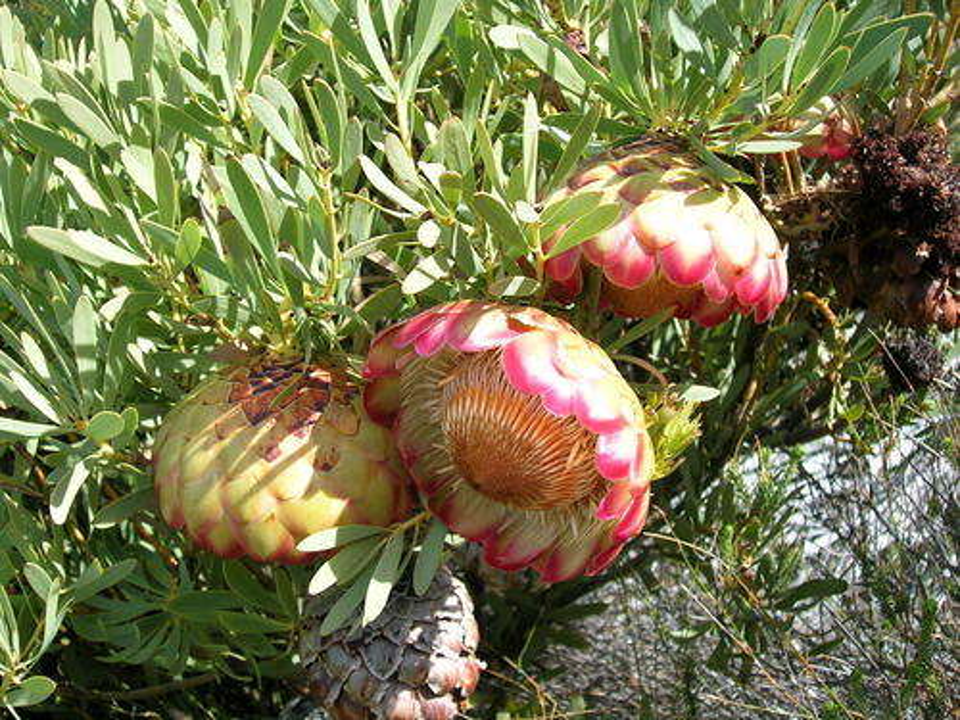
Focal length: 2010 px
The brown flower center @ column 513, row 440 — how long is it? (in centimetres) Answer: Physically, the brown flower center @ column 513, row 440 is about 4.8 cm in length.
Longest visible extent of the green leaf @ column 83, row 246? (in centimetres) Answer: The true length of the green leaf @ column 83, row 246, not its pixel size, is 3.3 cm.
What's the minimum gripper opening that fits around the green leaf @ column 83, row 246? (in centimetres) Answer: The breadth of the green leaf @ column 83, row 246 is about 0.9 cm.
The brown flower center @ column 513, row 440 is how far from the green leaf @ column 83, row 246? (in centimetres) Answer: The actual distance between the green leaf @ column 83, row 246 and the brown flower center @ column 513, row 440 is close to 12.9 cm.
